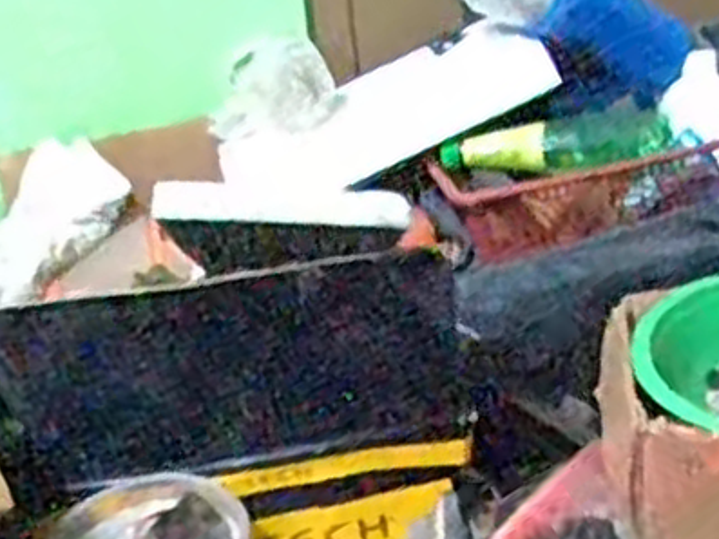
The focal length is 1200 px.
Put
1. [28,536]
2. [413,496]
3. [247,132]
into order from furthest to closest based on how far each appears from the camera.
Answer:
[247,132] > [413,496] > [28,536]

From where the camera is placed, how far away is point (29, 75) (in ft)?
4.23

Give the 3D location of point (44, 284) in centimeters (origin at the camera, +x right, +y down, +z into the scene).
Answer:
(-29.9, 1.5, 113.4)

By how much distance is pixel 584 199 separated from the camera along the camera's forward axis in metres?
1.19

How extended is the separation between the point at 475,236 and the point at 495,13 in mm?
220

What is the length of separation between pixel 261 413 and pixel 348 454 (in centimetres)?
9.2

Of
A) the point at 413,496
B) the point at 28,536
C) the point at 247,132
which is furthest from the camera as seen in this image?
the point at 247,132

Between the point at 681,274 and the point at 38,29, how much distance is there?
0.71 m

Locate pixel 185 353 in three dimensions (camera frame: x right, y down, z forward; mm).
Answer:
(-152, 74, 1044)

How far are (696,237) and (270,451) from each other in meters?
0.48

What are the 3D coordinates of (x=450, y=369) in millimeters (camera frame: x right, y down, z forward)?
(86, 96, 1133)

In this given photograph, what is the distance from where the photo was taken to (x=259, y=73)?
1214mm

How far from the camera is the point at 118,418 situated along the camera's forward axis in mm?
1021

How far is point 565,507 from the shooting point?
1.12 meters

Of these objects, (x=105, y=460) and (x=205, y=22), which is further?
(x=205, y=22)

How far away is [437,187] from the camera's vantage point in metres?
1.20

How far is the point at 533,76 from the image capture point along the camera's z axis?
1.19 m

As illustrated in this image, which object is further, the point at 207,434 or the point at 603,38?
the point at 603,38

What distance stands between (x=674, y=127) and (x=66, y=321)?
621mm

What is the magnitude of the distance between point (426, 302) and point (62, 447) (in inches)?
14.22

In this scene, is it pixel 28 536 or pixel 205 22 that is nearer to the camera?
pixel 28 536

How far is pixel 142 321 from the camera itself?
1.03m

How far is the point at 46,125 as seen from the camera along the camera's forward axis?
131.4 cm
